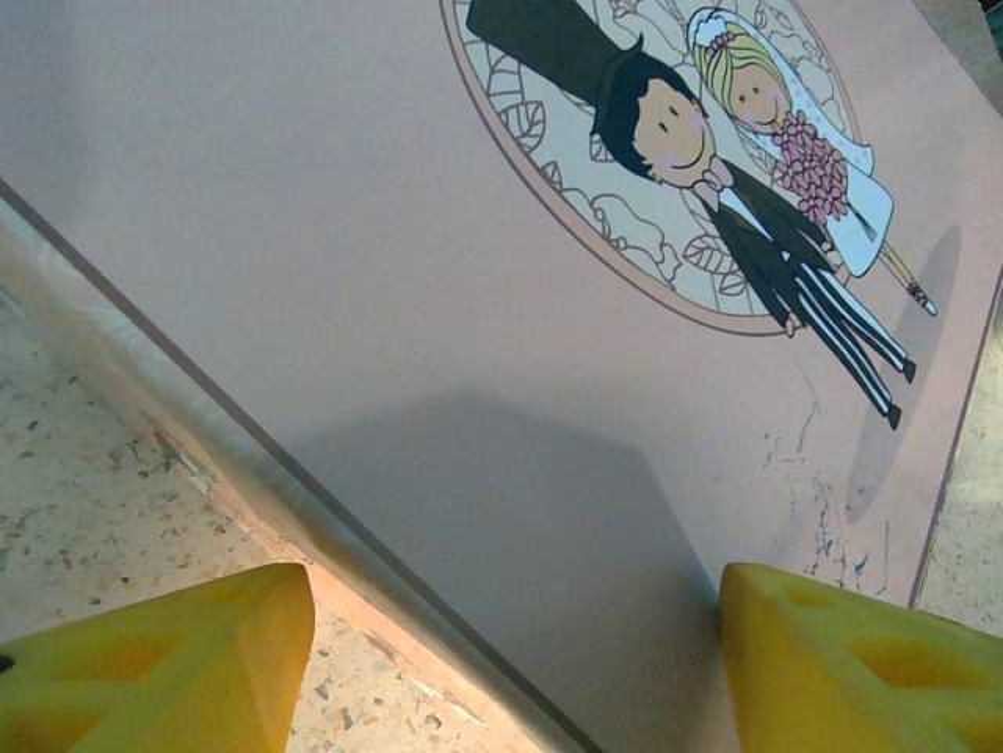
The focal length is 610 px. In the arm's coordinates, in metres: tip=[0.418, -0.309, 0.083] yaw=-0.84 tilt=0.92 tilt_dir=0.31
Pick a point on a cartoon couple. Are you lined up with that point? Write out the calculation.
Cartoon couple: at (652, 126)
Spot straight below the gripper: (509, 600)
Gap right in the picture ≈ 0.020 m
Gap up in the picture ≈ 0.084 m
Picture right, in the arm's axes = (cos(yaw), sin(yaw)) = (cos(-0.84), sin(-0.84)) = (0.667, -0.745)
Picture up, in the arm's axes = (-sin(yaw), cos(yaw)) = (0.745, 0.667)
Move = gap right · picture right + gap up · picture up = 0.020 · (0.667, -0.745) + 0.084 · (0.745, 0.667) = (0.076, 0.041) m
Goal = tip + move = (0.418, -0.309) + (0.076, 0.041) = (0.494, -0.268) m
Length of the move = √(0.076² + 0.041²) = 0.086 m
Lined up (within 0.02 m)? 0.086 ≥ 0.02, so no
